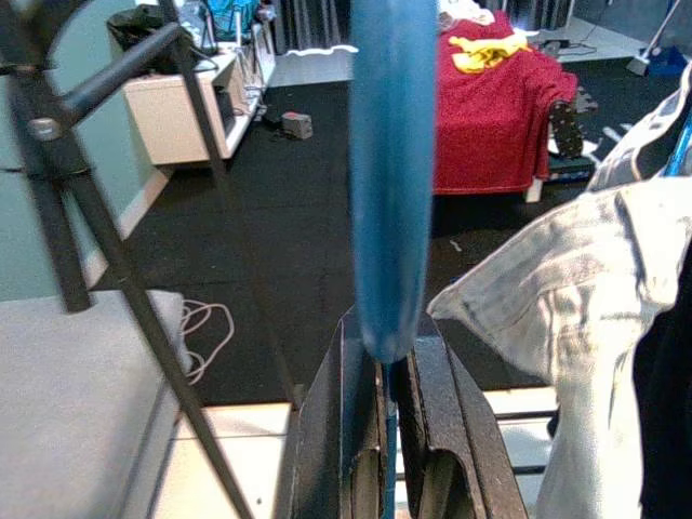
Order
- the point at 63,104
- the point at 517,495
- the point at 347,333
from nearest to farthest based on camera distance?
the point at 517,495
the point at 347,333
the point at 63,104

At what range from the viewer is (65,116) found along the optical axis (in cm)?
20.9

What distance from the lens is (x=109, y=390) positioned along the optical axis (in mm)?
696

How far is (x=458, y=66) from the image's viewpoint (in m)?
1.427

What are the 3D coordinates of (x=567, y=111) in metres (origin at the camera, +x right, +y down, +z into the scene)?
(0.624, -0.404, 1.233)

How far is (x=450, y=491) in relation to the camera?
0.222ft

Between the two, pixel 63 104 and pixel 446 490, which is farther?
pixel 63 104

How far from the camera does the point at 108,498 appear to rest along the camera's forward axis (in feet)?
1.948

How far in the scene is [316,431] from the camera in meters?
0.070

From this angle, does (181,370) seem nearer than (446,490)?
No

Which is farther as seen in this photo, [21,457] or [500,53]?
[500,53]

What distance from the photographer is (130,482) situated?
652 millimetres

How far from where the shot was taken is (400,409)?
0.077 metres

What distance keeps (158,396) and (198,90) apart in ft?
1.688

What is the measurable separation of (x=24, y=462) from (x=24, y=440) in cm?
3.7

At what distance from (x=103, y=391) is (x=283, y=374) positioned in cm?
29.7

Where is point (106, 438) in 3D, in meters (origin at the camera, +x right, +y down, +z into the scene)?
(-0.346, 0.266, 0.638)

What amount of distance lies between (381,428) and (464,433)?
0.043ft

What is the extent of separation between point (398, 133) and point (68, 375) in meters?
0.840

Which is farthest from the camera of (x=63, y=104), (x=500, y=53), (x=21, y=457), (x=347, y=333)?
(x=500, y=53)

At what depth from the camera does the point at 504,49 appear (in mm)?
1432

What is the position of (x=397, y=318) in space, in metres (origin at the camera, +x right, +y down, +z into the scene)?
(0.008, 0.009, 0.066)
